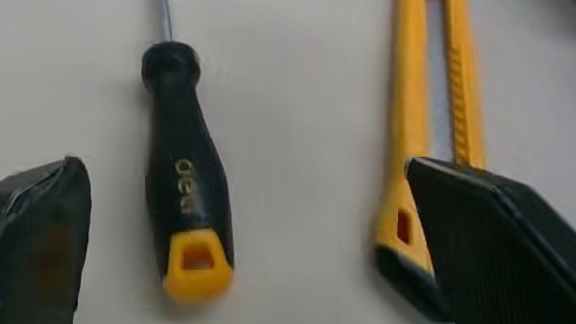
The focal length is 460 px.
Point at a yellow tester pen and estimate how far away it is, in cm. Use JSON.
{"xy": [436, 124], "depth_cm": 16.9}
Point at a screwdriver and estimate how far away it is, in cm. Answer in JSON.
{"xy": [185, 183], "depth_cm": 13.8}
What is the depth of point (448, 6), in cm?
18.8
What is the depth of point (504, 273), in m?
0.067
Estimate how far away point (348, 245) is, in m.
0.149
